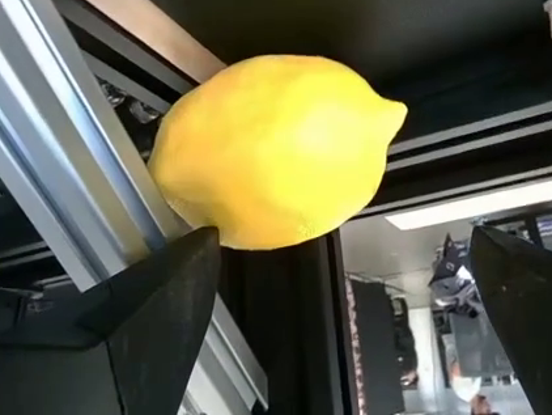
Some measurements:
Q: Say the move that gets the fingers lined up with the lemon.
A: 0.021 meters left and 0.025 meters up
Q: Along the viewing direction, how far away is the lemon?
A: approx. 0.098 meters
